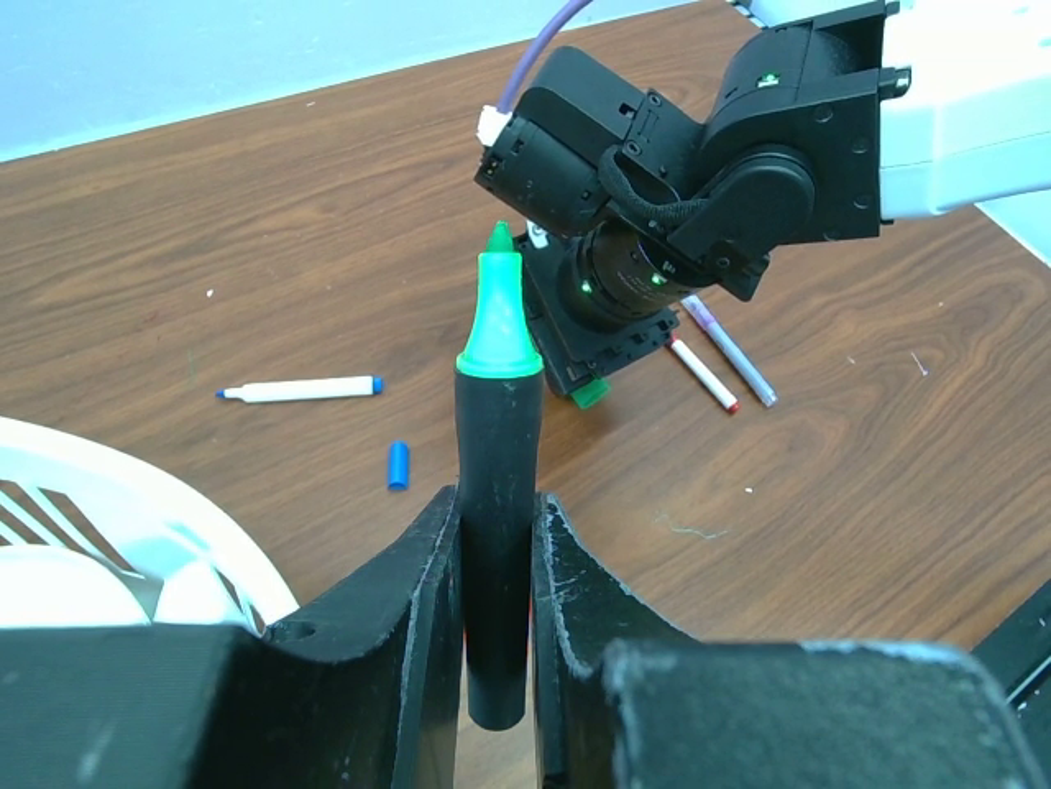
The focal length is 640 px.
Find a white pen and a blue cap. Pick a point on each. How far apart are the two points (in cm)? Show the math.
White pen: at (363, 385), depth ≈ 44.9 cm
Blue cap: at (399, 451), depth ≈ 42.6 cm
Offset across the image ≈ 5.4 cm
Depth offset = 44.9 - 42.6 = 2.3 cm
Straight-line distance = √(offset across the image² + depth offset²) = √(5.4² + 2.3²) = 5.9 cm
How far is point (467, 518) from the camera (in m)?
0.122
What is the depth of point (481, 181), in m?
0.288
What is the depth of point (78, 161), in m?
0.536
